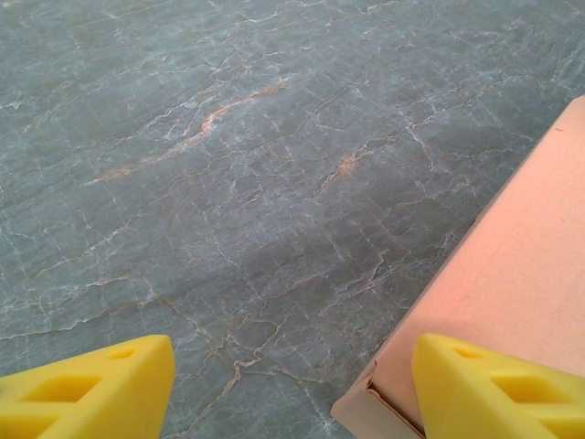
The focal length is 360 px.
The box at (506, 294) closer than 3 centimetres to the fingertips?
no
